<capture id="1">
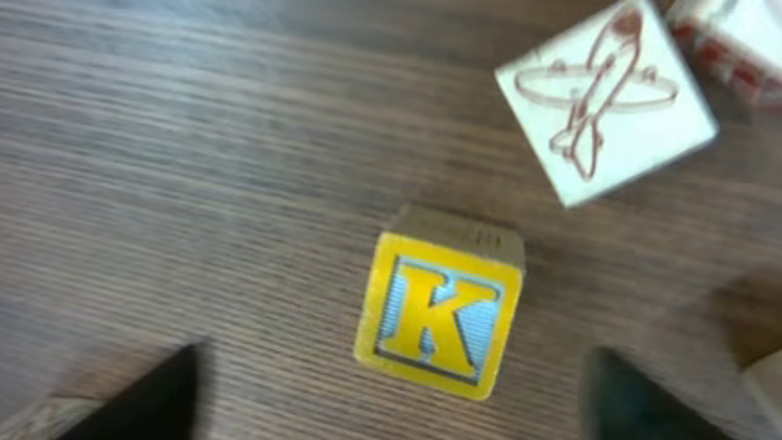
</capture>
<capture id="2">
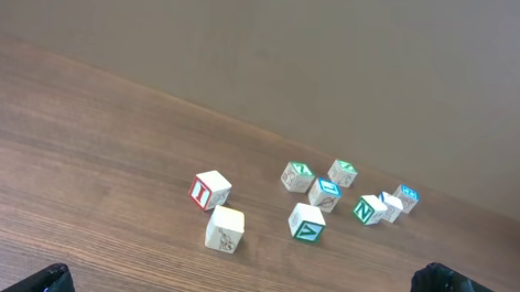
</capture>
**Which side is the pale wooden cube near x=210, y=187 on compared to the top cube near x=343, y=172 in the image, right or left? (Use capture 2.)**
Left.

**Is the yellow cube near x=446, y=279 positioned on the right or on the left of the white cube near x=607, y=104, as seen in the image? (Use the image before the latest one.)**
Left.

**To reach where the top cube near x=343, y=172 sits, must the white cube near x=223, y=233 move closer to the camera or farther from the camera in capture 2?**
Farther.

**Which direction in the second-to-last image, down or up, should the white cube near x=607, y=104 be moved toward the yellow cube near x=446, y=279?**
Down.

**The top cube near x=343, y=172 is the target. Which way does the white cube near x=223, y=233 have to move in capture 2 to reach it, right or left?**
Right.

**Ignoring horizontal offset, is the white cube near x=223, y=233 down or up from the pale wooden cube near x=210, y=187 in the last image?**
Down.

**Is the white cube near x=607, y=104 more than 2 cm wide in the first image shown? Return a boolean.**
True

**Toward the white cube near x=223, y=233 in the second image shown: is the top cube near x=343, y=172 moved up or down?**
Down.

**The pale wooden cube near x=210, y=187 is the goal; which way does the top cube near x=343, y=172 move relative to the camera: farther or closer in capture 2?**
Closer.

